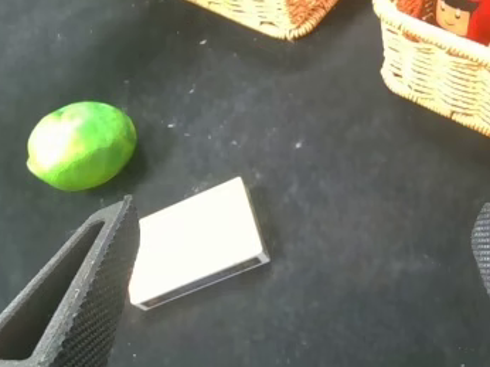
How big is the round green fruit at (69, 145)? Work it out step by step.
Physical size ~ 8.0 cm
Opposite edges: (27, 145), (136, 145)
Apparent size = 136 - 27 = 109 px
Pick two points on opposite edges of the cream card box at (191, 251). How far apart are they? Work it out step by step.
Physical size ~ 6.5 cm
Opposite edges: (173, 205), (205, 287)
Apparent size = sqrt((205 - 173)**2 + (287 - 205)**2) = 88 px
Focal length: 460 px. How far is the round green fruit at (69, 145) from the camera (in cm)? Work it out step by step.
Depth = focal length * physical size / apparent size = 460 * 8.0 / 109 = 33.8 cm
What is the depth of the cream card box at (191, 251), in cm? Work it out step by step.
Depth = focal length * physical size / apparent size = 460 * 6.5 / 88 = 34.0 cm
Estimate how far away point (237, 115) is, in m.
0.37
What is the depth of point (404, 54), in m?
0.30
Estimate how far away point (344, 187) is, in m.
0.32
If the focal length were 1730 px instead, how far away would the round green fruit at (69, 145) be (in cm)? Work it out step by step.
Depth = focal length * physical size / apparent size = 1730 * 8.0 / 109 = 127.0 cm
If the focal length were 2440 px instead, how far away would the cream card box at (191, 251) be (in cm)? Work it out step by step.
Depth = focal length * physical size / apparent size = 2440 * 6.5 / 88 = 180.2 cm
